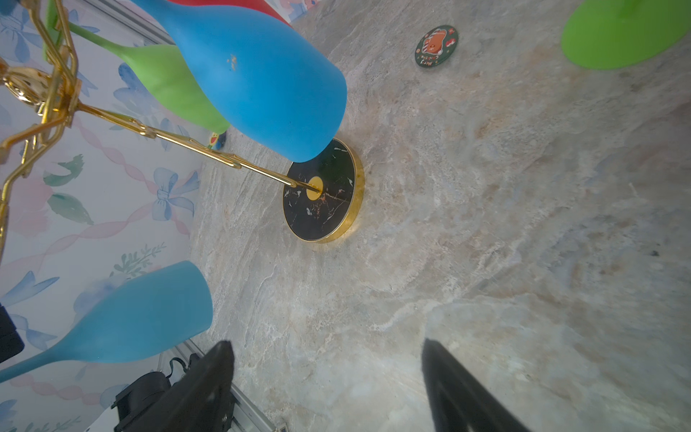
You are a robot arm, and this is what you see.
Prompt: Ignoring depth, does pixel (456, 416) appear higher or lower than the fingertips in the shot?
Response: lower

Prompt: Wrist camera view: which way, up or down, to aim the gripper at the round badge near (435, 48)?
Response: up

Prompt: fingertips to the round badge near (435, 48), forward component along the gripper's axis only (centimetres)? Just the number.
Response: 28.5

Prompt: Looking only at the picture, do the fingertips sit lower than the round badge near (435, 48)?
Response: yes

